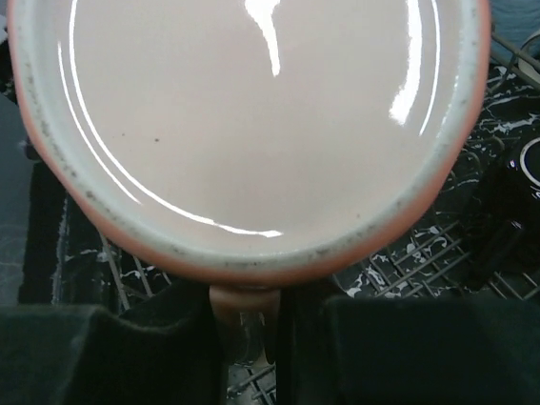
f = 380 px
The spot at pixel column 154, row 137 sits 80 mm from the camera.
A straight line from the spot at pixel column 130, row 56 to the spot at pixel column 480, row 70 would be 76 mm long.
The estimated depth of the spot at pixel column 192, row 131 from the camera is 80 mm.
In terms of distance to the camera, between the spot at pixel column 130, row 56 and the spot at pixel column 51, row 313 the larger belongs to the spot at pixel column 130, row 56.
The camera is separated from the spot at pixel column 480, row 70 by 80 mm.
Straight-line distance, the spot at pixel column 166, row 38 to the spot at pixel column 51, row 313: 66 mm.
